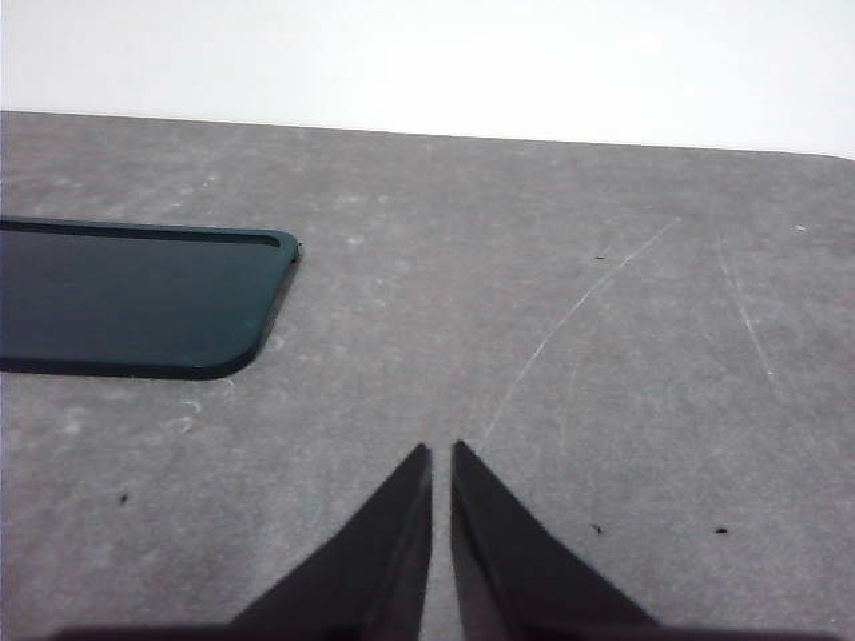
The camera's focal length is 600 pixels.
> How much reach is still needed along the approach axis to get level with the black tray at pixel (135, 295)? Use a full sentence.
In the gripper's forward direction, the gap from the tips to the black tray at pixel (135, 295) measures 24.1 centimetres.
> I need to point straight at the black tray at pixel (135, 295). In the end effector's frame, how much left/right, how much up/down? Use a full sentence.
It's 18.2 centimetres to the left and 4.7 centimetres down in the gripper's frame.
